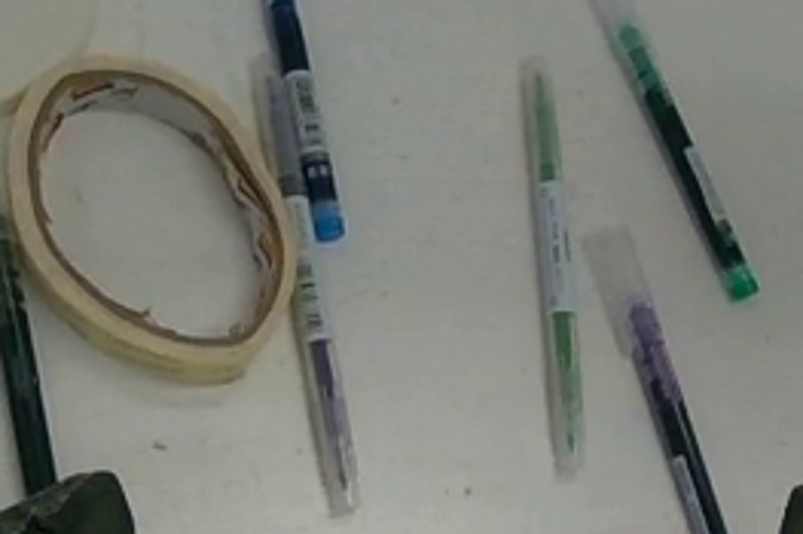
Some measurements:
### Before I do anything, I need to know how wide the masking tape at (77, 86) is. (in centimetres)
10.0 centimetres wide.

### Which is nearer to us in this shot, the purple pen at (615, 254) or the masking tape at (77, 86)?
The closer one is the masking tape.

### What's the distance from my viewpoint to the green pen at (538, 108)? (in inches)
Close to 16.9 inches.

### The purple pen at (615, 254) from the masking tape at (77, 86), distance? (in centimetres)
Just about 18.4 centimetres.

